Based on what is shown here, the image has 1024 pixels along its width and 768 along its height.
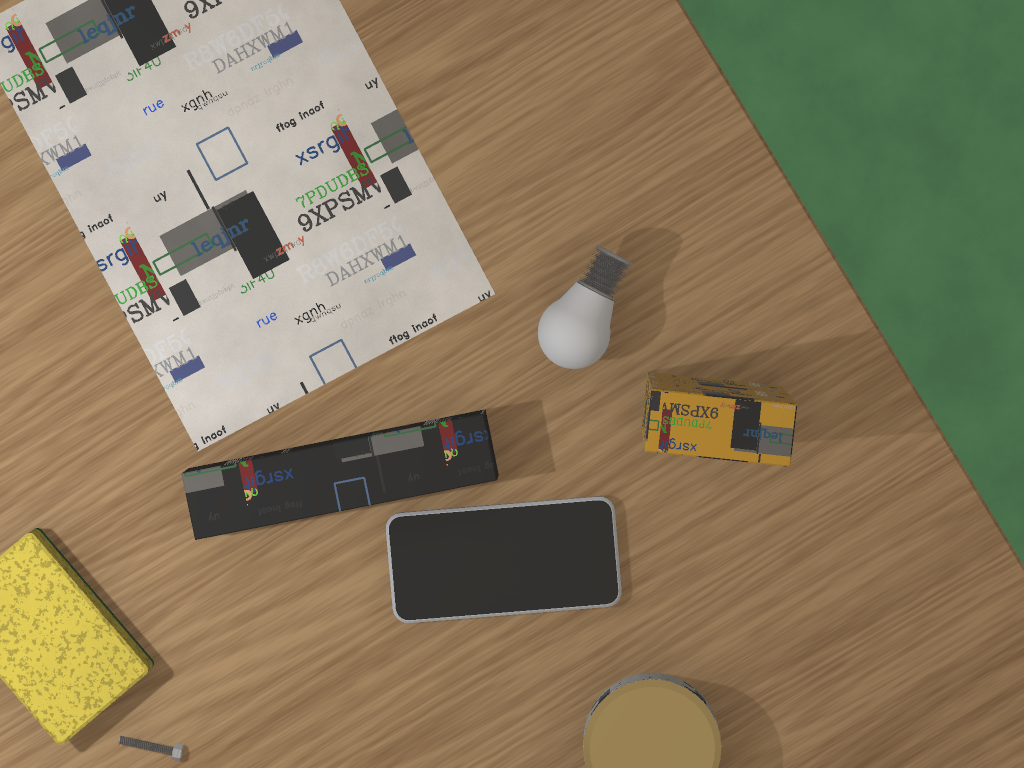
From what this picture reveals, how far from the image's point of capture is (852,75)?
274.5 centimetres

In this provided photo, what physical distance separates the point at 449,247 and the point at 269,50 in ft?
0.541

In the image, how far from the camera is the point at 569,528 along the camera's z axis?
2.121m

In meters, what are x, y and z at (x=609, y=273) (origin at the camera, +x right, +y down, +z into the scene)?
(0.060, -0.068, 2.090)

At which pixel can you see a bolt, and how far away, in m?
(154, 747), 2.137 m

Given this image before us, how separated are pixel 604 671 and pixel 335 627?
17.0 cm

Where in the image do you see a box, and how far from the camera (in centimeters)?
[718, 419], 195.9 centimeters

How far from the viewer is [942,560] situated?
2.125 metres

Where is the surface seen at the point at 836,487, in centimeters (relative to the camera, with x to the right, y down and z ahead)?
(20.1, 6.4, 212.3)

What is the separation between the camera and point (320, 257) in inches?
83.54

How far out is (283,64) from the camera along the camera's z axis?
2.115 metres

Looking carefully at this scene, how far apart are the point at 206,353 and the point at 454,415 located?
159 millimetres

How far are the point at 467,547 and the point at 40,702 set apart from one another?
0.280 meters

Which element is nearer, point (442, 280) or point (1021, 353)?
point (442, 280)

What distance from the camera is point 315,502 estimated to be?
6.867ft

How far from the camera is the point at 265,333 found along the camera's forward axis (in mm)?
2126

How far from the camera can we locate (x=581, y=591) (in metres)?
2.123

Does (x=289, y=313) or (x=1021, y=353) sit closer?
(x=289, y=313)
